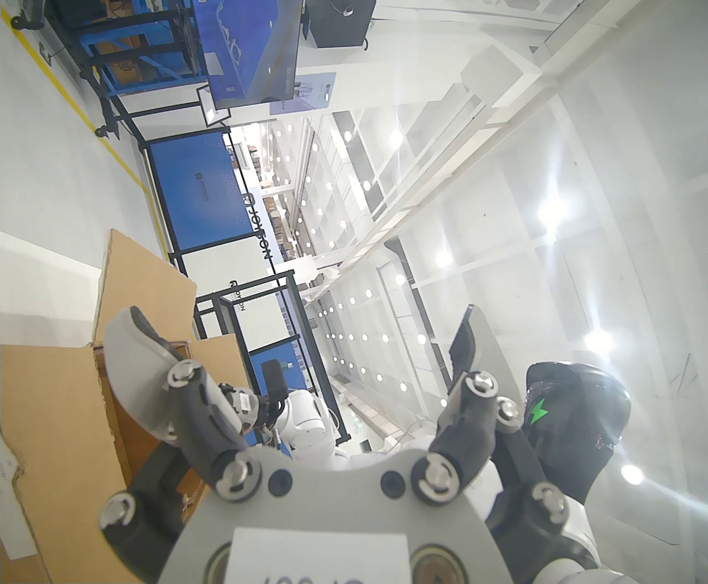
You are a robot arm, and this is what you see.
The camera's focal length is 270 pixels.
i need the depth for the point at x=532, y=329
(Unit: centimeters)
433.5
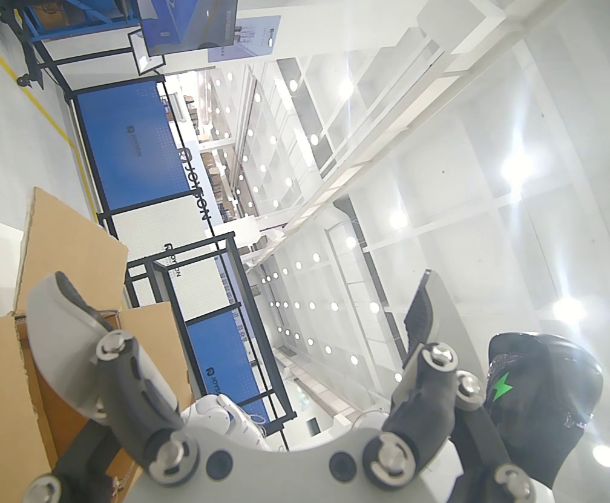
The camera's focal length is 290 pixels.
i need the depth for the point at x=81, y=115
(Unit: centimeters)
294.7
